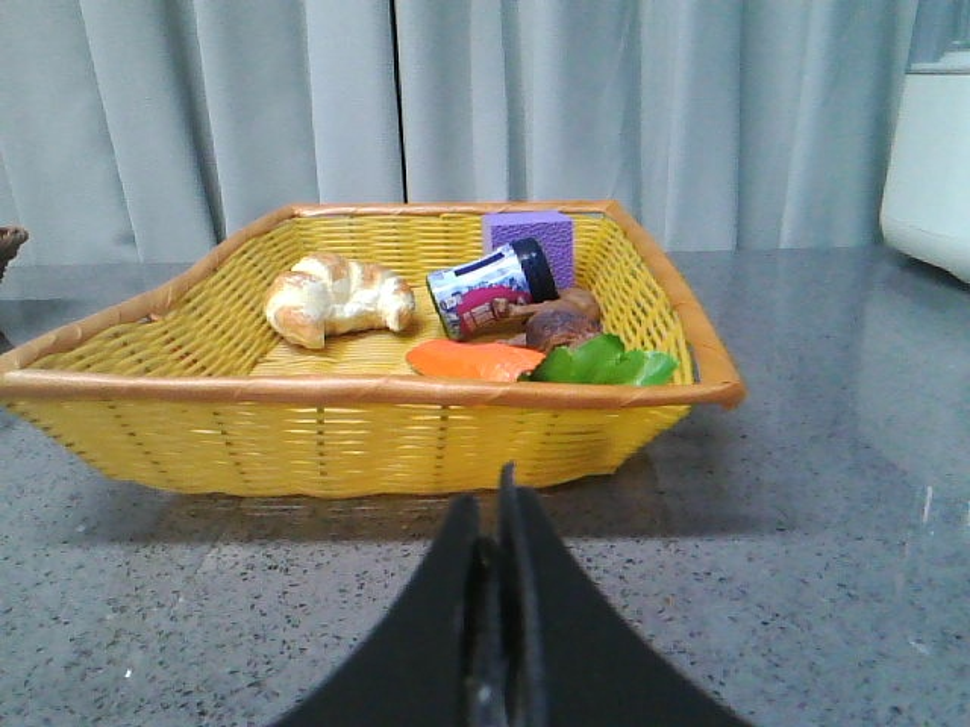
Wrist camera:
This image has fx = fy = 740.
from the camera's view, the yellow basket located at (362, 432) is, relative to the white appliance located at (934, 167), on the left.
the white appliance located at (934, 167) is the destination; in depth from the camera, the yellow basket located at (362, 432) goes farther
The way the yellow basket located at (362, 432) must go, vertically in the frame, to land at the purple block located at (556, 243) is up.
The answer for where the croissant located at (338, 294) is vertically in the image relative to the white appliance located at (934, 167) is down.
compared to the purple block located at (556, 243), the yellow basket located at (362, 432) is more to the left in this shot.
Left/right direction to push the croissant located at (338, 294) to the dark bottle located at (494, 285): right.
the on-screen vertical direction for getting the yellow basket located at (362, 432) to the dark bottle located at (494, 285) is up
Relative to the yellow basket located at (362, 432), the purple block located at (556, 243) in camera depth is farther.
